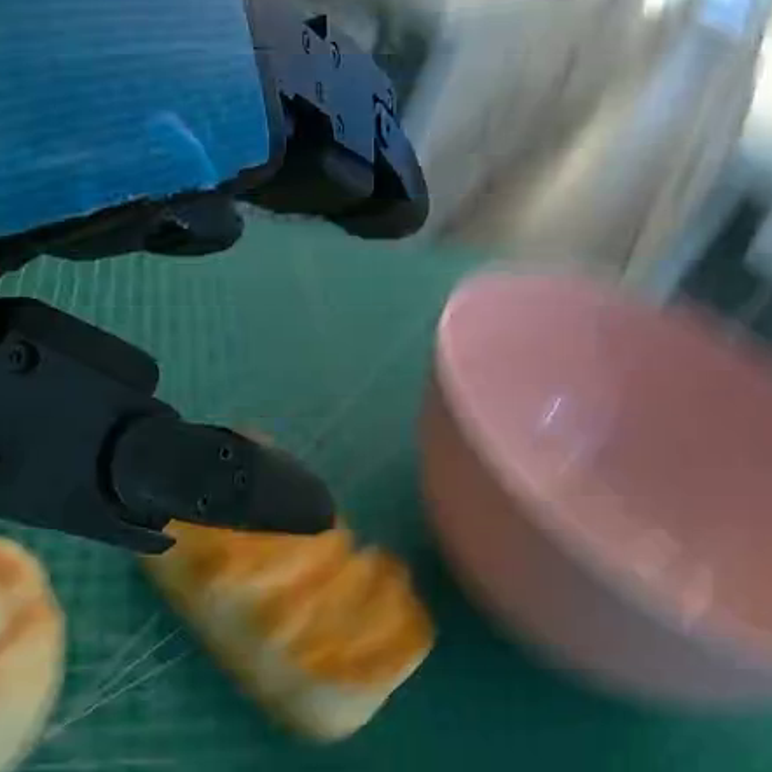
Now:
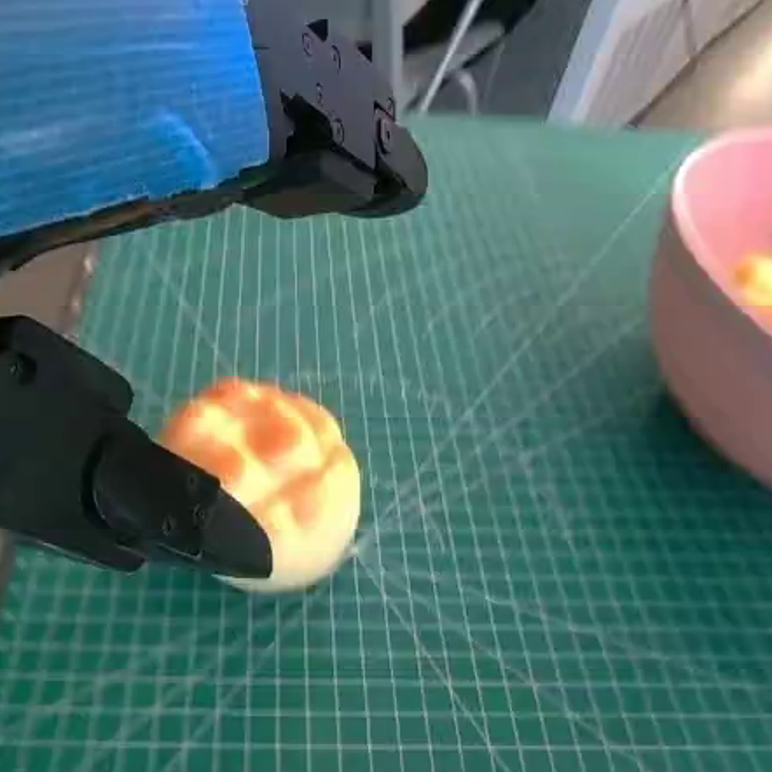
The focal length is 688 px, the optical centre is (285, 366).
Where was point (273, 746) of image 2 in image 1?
out of view
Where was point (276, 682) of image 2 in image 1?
out of view
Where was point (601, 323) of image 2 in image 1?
[367, 448]
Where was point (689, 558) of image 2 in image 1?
[428, 715]
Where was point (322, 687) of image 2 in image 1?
out of view
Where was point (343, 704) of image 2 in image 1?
out of view
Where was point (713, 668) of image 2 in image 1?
out of view
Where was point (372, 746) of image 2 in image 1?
out of view
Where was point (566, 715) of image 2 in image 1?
out of view
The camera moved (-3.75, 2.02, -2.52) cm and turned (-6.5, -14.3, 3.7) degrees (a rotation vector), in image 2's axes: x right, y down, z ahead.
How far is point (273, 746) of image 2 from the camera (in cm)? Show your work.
Match in image 1: out of view, so can't triangulate
Depth ≈ 21.5 cm
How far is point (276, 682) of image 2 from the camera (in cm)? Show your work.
Match in image 1: out of view, so can't triangulate
Depth ≈ 22.9 cm
